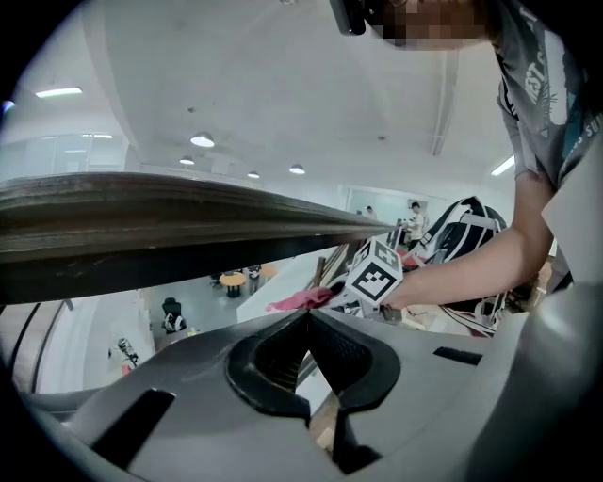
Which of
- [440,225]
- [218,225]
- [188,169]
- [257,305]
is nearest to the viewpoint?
[218,225]

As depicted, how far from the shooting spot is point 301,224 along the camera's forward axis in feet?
0.649

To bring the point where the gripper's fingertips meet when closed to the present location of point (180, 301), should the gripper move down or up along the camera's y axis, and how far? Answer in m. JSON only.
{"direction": "down", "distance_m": 2.192}

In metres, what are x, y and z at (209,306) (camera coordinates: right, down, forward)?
(-3.508, 2.396, 4.276)

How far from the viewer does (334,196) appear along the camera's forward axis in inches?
227.50

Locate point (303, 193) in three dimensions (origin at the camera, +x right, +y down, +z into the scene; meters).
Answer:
(-0.160, -2.188, 6.503)

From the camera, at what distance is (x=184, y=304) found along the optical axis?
3.879 metres

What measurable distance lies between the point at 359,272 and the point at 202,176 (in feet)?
27.221

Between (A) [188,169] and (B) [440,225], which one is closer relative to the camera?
(B) [440,225]

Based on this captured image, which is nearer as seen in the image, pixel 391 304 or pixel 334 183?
pixel 391 304

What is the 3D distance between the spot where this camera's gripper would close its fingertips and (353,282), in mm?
129

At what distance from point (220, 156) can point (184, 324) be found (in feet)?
19.688

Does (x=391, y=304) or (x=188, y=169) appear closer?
(x=391, y=304)

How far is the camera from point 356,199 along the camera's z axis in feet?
19.412

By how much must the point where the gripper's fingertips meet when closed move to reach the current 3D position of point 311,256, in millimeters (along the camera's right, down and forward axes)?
(93, 353, 3357)

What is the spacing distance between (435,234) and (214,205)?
2.320ft

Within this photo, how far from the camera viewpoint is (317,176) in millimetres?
6429

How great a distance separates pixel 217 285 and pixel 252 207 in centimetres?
700.3

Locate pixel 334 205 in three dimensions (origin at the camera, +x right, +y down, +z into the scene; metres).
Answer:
(1.117, -1.438, 5.823)

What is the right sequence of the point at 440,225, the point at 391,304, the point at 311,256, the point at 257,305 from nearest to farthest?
the point at 391,304
the point at 440,225
the point at 257,305
the point at 311,256

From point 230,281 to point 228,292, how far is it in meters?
0.743

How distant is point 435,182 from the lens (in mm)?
3328

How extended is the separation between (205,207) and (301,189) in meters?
6.880

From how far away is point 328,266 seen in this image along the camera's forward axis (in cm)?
392.0

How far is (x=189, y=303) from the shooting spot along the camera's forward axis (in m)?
4.041

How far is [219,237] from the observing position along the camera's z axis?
0.393 feet

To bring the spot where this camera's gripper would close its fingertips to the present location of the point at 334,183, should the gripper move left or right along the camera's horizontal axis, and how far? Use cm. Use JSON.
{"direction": "right", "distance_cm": 112.7}
